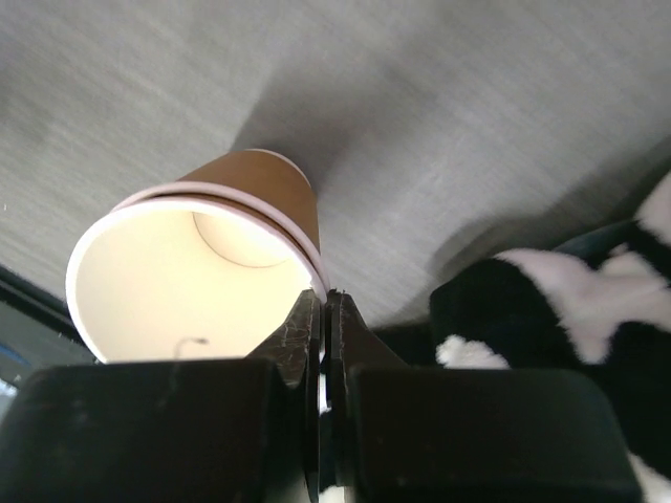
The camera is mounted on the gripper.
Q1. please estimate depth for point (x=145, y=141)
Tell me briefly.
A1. Point (x=145, y=141) appears at a camera distance of 234 mm.

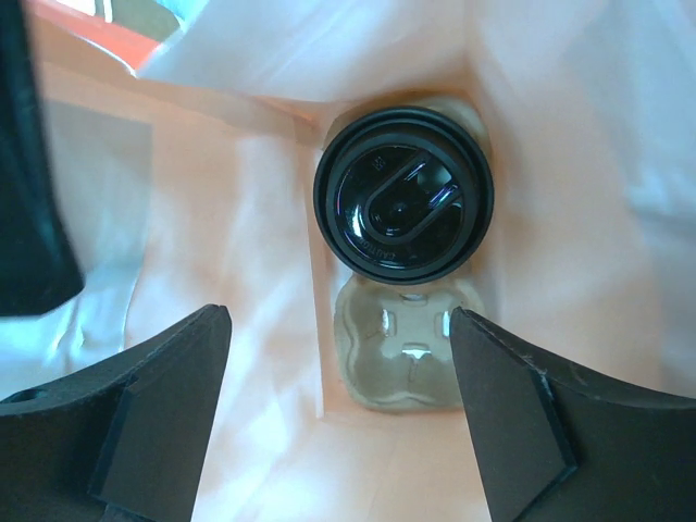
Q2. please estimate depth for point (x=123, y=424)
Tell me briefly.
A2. Point (x=123, y=424) appears at a camera distance of 77 mm.

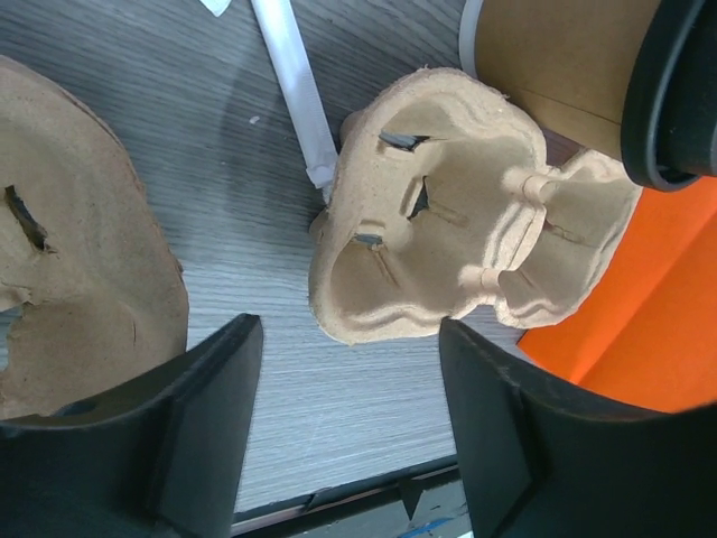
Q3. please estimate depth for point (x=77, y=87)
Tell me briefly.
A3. Point (x=77, y=87) appears at a camera distance of 123 mm.

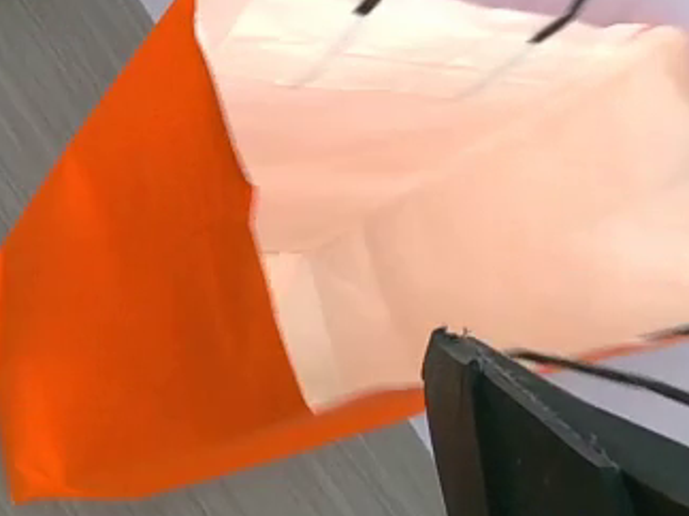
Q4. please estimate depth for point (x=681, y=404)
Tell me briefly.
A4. Point (x=681, y=404) appears at a camera distance of 419 mm.

